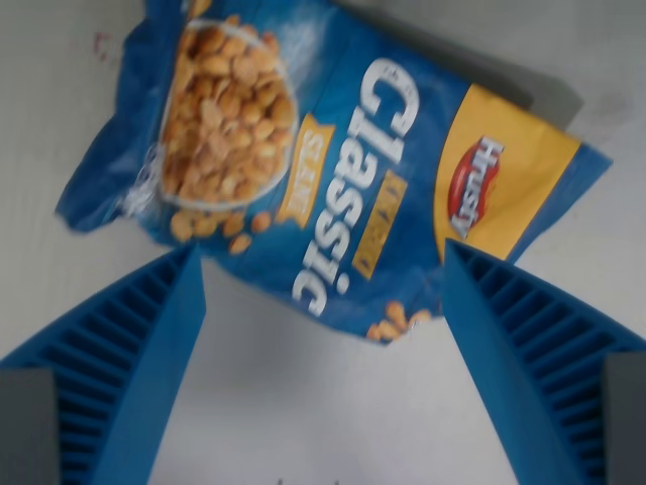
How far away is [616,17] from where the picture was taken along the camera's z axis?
0.939 ft

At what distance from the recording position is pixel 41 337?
0.10 metres

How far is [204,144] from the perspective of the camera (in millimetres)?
297

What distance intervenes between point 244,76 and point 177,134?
4.4 cm

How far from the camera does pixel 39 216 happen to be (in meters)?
0.32

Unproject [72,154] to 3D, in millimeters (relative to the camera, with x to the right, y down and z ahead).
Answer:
(-126, -47, 306)

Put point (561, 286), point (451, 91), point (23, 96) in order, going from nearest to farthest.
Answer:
point (451, 91) < point (23, 96) < point (561, 286)

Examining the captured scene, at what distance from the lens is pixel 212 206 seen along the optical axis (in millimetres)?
311

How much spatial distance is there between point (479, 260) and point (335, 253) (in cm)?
17.5

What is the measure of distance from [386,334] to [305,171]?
0.09 m

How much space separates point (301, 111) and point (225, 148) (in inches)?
1.65

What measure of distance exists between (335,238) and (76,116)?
0.14m

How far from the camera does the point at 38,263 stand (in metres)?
0.33

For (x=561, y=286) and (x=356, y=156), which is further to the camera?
(x=561, y=286)

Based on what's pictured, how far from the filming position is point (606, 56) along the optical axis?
29.3 centimetres

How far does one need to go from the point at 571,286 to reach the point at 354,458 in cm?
16.8

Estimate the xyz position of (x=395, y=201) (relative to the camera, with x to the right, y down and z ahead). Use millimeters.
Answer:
(33, -23, 295)

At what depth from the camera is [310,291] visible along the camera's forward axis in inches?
12.38

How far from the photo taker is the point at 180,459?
382 millimetres

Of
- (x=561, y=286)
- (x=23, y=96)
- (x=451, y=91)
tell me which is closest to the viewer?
(x=451, y=91)

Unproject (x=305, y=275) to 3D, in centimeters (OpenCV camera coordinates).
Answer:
(-1.1, 1.4, 31.4)

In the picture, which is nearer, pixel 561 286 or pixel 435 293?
pixel 435 293
